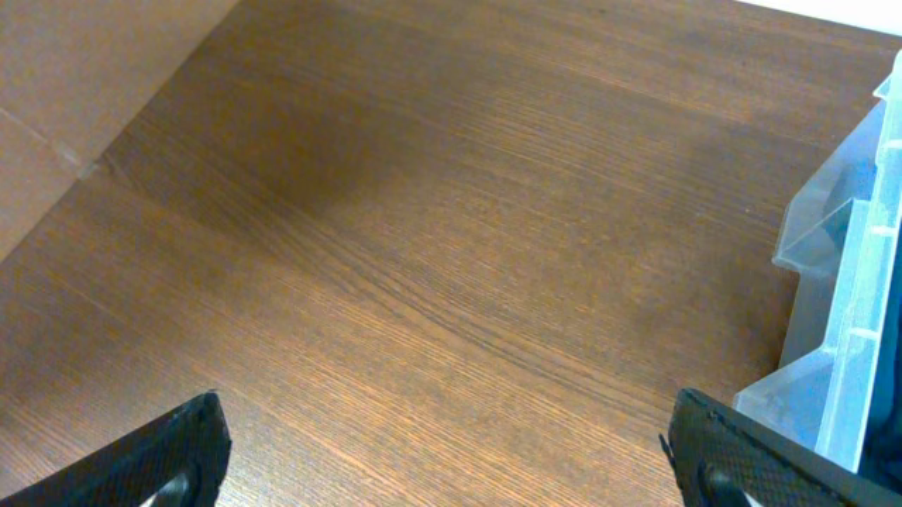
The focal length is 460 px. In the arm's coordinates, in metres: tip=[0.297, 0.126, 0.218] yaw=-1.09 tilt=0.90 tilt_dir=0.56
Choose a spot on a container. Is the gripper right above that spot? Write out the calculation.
Container: pixel (860, 238)
Going straight down, the gripper lands at: (484, 452)
Gap right in the picture ≈ 0.178 m
Gap up in the picture ≈ 0.086 m
Picture right, in the arm's axes = (cos(yaw), sin(yaw)) = (cos(-1.09), sin(-1.09)) = (0.462, -0.887)
Picture up, in the arm's axes = (-sin(yaw), cos(yaw)) = (0.887, 0.462)
Move = gap right × picture right + gap up × picture up = 0.178 × (0.462, -0.887) + 0.086 × (0.887, 0.462) = (0.159, -0.118) m
Goal = tip + move = (0.297, 0.126) + (0.159, -0.118) = (0.456, 0.008) m
Length of the move = √(0.159² + (-0.118)²) = 0.198 m
Lined up (within 0.02 m)? 0.198 ≥ 0.02, so no
